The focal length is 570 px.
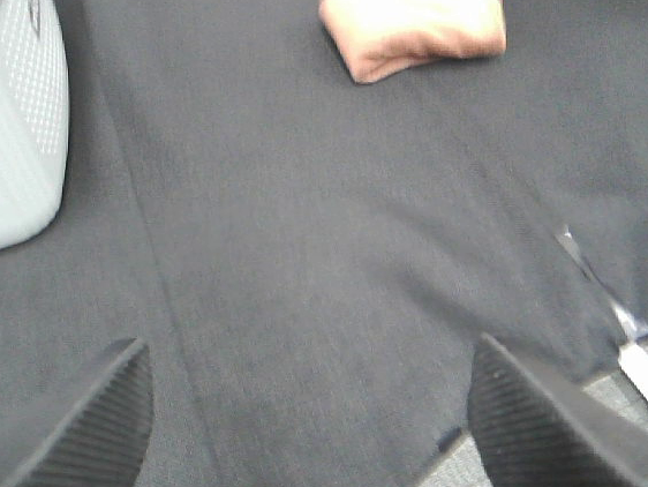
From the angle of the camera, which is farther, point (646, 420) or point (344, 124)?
point (344, 124)

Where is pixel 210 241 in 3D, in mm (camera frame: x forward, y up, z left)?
(433, 1, 87)

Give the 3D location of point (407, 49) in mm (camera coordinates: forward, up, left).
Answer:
(542, 186, -80)

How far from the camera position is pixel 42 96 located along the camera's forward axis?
0.432 m

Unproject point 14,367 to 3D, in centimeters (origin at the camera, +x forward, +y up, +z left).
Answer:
(36.9, -8.0, 20.0)

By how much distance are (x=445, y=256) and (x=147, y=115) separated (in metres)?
0.295

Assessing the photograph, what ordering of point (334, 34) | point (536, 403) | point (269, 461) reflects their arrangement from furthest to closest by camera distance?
1. point (334, 34)
2. point (269, 461)
3. point (536, 403)

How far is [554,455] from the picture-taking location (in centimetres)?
8.8

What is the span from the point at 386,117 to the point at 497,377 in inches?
17.36

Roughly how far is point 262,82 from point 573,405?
50.3cm

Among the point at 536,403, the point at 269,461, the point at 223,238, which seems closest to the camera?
the point at 536,403

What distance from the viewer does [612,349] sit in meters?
0.387

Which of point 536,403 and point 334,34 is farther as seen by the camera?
point 334,34

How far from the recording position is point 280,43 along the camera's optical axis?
58.9 cm

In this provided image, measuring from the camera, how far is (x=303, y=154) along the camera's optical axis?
19.41 inches

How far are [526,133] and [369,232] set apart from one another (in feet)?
0.608

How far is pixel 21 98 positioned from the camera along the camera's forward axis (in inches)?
15.41

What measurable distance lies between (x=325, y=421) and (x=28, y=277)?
23.7 centimetres

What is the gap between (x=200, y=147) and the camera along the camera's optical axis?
493mm

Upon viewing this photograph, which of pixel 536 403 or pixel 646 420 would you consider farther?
pixel 646 420

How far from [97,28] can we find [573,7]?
1.698ft

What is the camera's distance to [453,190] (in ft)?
1.553

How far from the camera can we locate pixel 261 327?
0.390 metres
